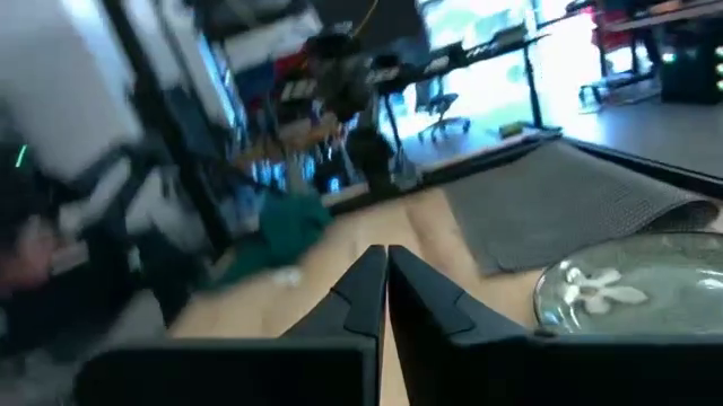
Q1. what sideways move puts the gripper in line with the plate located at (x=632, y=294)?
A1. About 8.8 inches to the right, I think.

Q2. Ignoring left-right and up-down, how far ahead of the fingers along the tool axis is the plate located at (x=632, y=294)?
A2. I'd say 6.7 inches.

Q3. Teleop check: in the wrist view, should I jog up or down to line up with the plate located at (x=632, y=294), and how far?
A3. Roughly 5.0 inches down.

